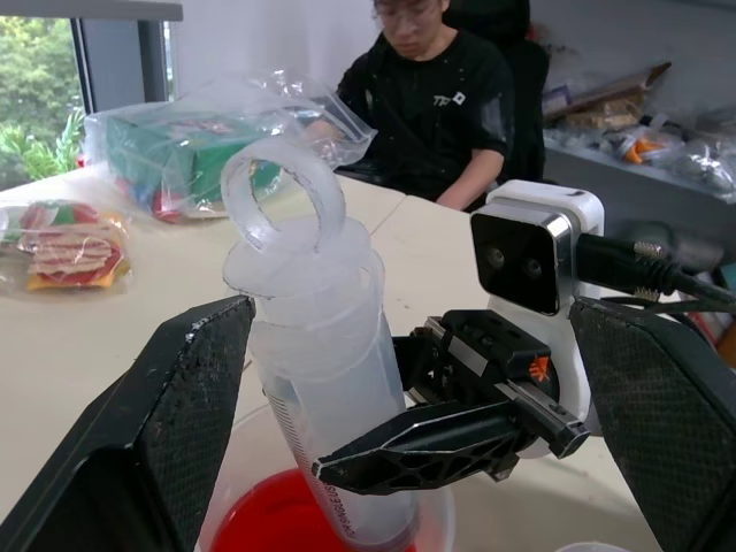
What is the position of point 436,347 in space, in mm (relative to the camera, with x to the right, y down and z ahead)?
(29, 29, 189)

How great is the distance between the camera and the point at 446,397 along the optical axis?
0.186 meters

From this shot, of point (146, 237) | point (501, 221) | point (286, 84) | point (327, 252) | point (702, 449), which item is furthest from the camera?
point (286, 84)

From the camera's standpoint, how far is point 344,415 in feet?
0.436

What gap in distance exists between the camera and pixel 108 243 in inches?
15.56

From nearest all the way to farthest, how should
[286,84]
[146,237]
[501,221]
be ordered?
[501,221] < [146,237] < [286,84]

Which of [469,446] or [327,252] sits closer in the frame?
[327,252]

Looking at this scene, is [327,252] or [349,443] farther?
[349,443]

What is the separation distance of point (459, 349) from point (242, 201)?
0.104 metres

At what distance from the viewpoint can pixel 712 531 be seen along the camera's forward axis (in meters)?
0.060

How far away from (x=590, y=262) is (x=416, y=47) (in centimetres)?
96.3

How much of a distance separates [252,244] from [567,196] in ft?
0.385

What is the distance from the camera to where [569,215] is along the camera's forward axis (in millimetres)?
163

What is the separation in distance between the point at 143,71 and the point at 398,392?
0.907m

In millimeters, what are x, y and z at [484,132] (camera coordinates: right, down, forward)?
(266, -332, 1029)

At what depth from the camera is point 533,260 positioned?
0.557 ft

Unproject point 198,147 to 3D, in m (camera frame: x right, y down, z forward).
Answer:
(-0.178, -0.138, 0.475)

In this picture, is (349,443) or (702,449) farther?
(349,443)

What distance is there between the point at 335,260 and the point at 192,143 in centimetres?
43.0

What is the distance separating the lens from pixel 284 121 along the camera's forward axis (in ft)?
2.011

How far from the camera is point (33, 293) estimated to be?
14.36 inches

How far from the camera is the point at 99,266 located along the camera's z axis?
1.247ft

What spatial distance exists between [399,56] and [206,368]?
43.29 inches
